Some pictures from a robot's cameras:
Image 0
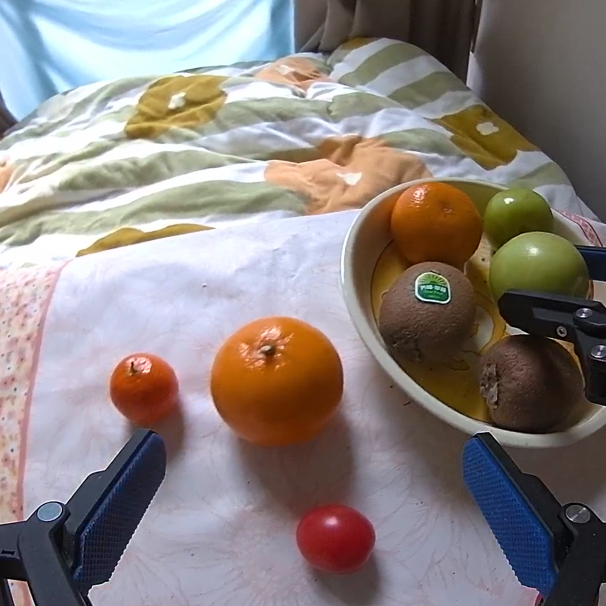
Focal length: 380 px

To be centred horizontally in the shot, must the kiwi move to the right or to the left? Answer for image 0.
left

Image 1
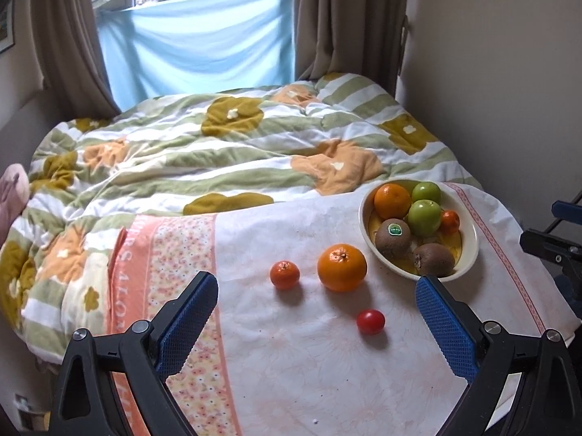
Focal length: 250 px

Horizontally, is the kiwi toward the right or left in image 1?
right

